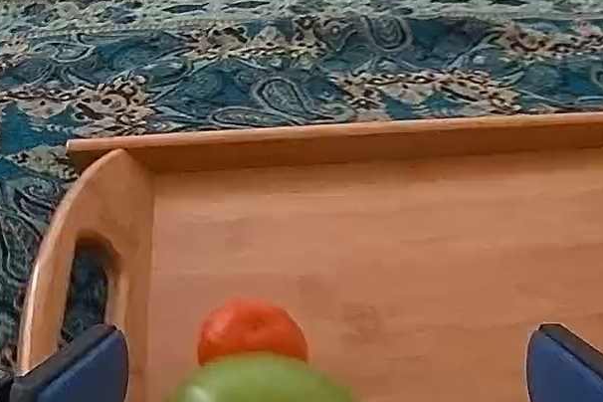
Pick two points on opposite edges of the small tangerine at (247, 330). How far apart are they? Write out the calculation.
Physical size ≈ 3.3 cm
Edges: (199, 332), (301, 328)
Size in pixels = √((301 - 199)² + (332 - 328)²) = 102 px
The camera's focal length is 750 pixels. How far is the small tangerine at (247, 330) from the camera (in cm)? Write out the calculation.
Depth = focal length · physical size / size in pixels = 750 · 3.3 / 102 = 24.3 cm
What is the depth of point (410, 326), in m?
0.276
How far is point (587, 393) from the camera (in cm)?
11.2
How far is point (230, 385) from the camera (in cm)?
17.6
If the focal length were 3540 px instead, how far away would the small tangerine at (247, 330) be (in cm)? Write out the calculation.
Depth = focal length · physical size / size in pixels = 3540 · 3.3 / 102 = 114.5 cm
